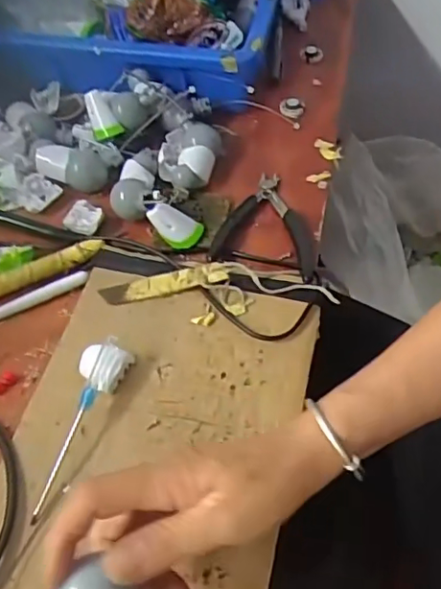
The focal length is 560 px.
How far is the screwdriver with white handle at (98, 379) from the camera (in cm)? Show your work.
Edge pixels: (134, 355), (30, 525)
Real span parallel to the image plane ~ 13.3 cm
Span in the image = sqrt((134 - 30)**2 + (525 - 355)**2) = 199 px
Distance = focal length * real span / span in the image = 560 * 13.3 / 199 = 37.4 cm
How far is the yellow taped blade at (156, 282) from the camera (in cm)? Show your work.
Edge pixels: (103, 298), (228, 270)
Real span parallel to the image plane ~ 10.3 cm
Span in the image = sqrt((228 - 103)**2 + (298 - 270)**2) = 128 px
Distance = focal length * real span / span in the image = 560 * 10.3 / 128 = 45.1 cm
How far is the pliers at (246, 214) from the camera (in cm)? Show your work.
Edge pixels: (208, 251), (316, 251)
Real span parallel to the image plane ~ 9.5 cm
Span in the image = 316 - 208 = 108 px
Distance = focal length * real span / span in the image = 560 * 9.5 / 108 = 49.3 cm
